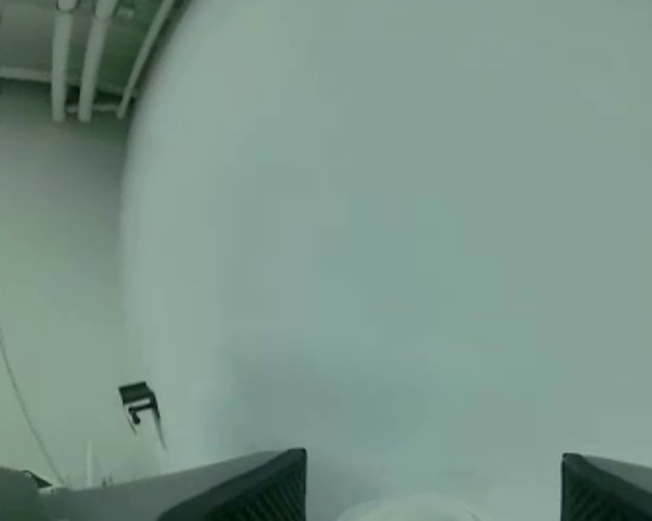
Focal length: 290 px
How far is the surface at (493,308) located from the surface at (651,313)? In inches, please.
3.2 inches.
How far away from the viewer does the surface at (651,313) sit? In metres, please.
0.075 metres.
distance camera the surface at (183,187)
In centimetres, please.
44.3 centimetres.
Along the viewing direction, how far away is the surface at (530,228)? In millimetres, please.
125 millimetres.
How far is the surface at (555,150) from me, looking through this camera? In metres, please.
0.117 metres.
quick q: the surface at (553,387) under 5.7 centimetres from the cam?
No.
